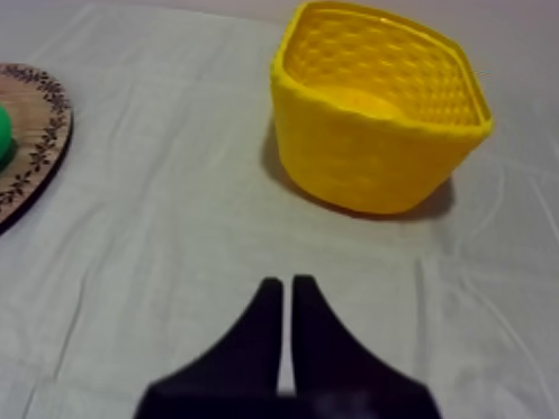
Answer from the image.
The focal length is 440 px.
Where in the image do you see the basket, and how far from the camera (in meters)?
x=364, y=167, 0.318 metres
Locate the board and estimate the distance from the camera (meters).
x=27, y=167, 0.334 metres
